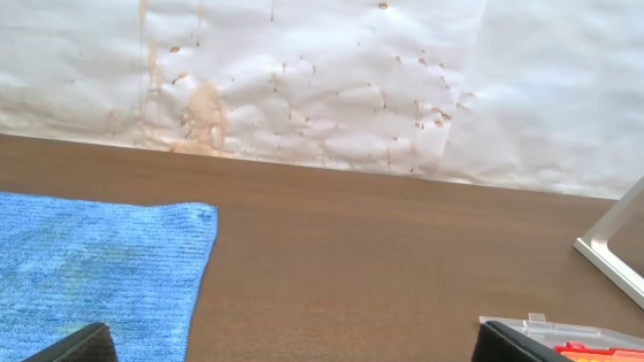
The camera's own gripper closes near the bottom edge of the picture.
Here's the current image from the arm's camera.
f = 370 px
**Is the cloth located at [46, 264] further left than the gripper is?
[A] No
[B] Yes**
B

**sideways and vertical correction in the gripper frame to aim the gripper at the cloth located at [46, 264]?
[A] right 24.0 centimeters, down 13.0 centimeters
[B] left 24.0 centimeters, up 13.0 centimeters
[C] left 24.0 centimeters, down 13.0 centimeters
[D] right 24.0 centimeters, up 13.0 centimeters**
C

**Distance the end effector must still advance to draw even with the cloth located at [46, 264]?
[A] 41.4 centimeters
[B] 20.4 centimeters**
B

